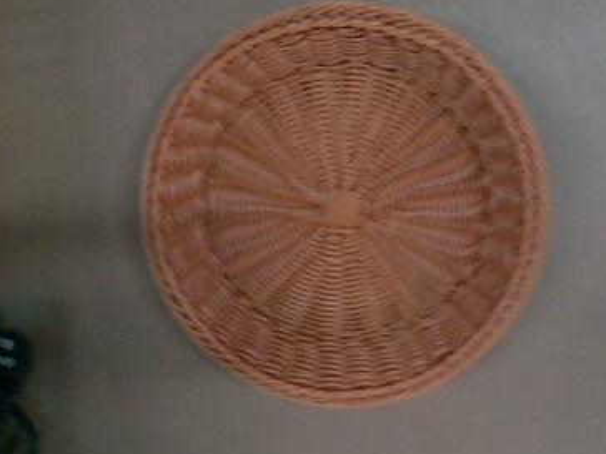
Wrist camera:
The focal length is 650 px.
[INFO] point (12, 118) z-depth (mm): 533
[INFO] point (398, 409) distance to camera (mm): 541
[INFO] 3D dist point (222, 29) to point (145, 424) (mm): 339
